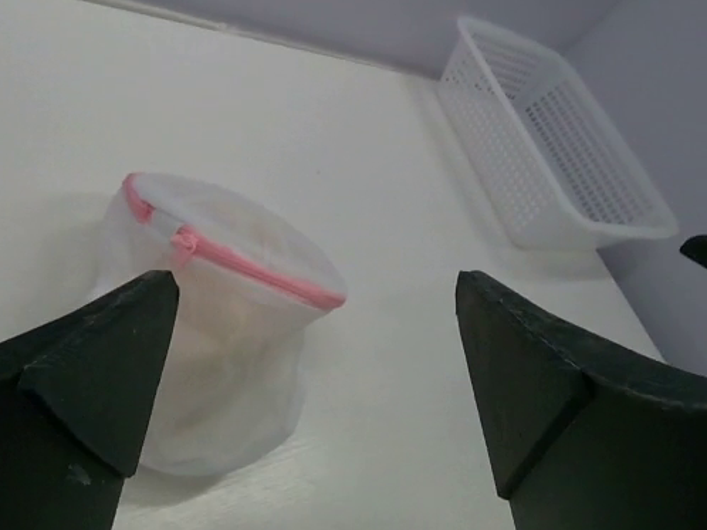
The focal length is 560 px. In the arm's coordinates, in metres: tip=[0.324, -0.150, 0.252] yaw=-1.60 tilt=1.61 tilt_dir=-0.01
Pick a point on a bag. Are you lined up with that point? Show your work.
Bag: at (254, 280)
Where the gripper would land, going straight down: (109, 504)
Offset right in the picture ≈ 0.027 m
Offset up in the picture ≈ 0.088 m
Picture right, in the arm's axes = (cos(yaw), sin(yaw)) = (cos(-1.60), sin(-1.60)) = (-0.029, -1.000)
Picture up, in the arm's axes = (-sin(yaw), cos(yaw)) = (1.000, -0.029)
Move = offset right * picture right + offset up * picture up = 0.027 * (-0.029, -1.000) + 0.088 * (1.000, -0.029) = (0.087, -0.030) m
Target = tip + move = (0.324, -0.150) + (0.087, -0.030) = (0.411, -0.180) m
Length of the move = sqrt(0.087^2 + (-0.030)^2) = 0.092 m
Lined up (within 0.02 m)? 0.092 >= 0.02, so no
